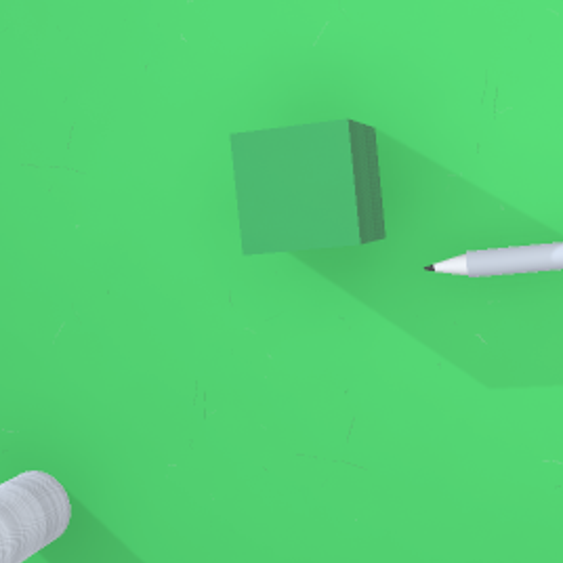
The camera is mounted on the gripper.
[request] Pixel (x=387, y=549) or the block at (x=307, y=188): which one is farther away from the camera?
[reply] Pixel (x=387, y=549).
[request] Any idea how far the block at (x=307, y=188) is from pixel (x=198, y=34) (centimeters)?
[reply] 8.6cm.
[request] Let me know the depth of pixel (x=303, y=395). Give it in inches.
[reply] 12.6in.
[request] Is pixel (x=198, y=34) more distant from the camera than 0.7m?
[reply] Nope.
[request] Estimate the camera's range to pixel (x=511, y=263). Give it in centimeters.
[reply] 28.2cm.
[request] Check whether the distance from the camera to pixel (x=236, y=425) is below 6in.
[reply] Nope.
